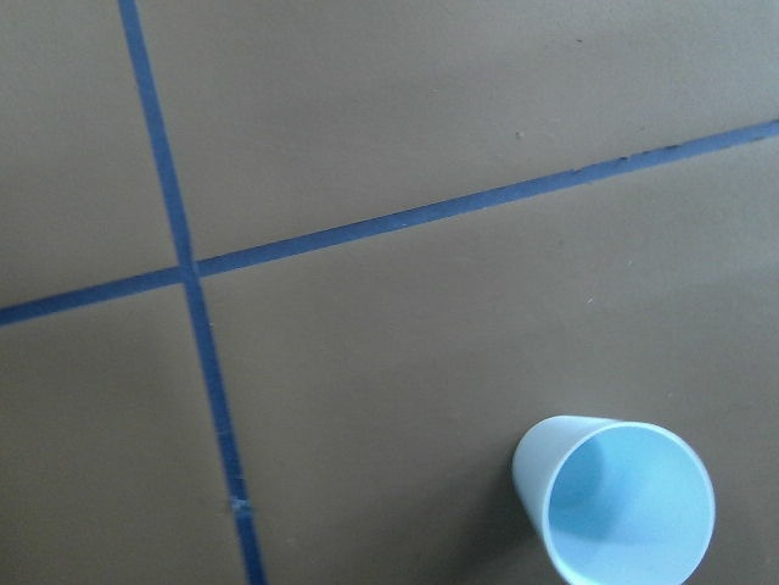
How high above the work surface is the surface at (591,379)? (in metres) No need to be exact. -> 0.00m
